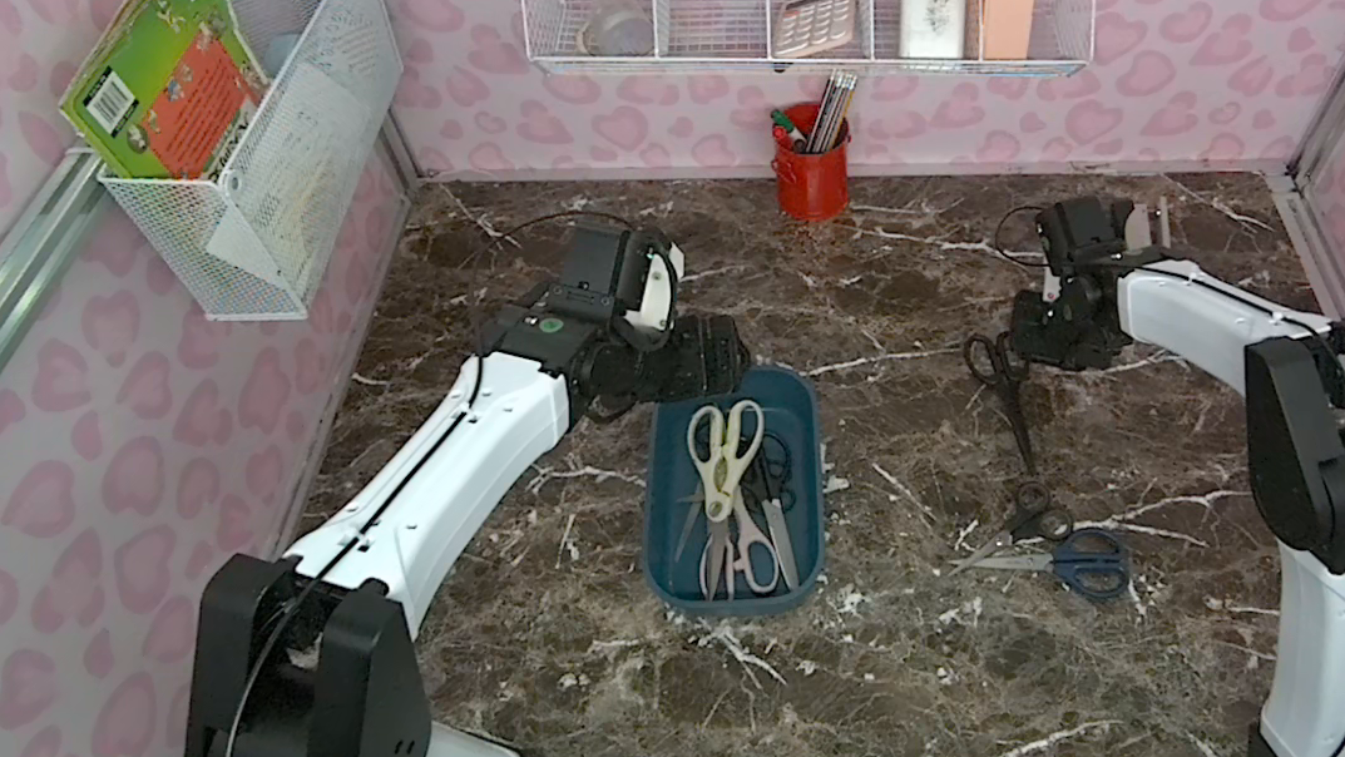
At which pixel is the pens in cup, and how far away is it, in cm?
(835, 107), 113.9 cm
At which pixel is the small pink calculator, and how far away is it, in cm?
(814, 23), 96.1 cm
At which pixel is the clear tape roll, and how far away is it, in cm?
(612, 34), 94.5 cm
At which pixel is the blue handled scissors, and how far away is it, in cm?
(1036, 538), 91.6 cm
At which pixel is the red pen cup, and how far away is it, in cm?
(809, 187), 117.4 cm
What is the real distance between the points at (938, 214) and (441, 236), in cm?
62.8
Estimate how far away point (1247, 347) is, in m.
0.577
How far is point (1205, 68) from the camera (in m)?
1.156
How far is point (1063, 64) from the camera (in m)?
0.978
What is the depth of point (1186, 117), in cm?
122.2
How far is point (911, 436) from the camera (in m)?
0.989
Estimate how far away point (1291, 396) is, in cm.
55.5
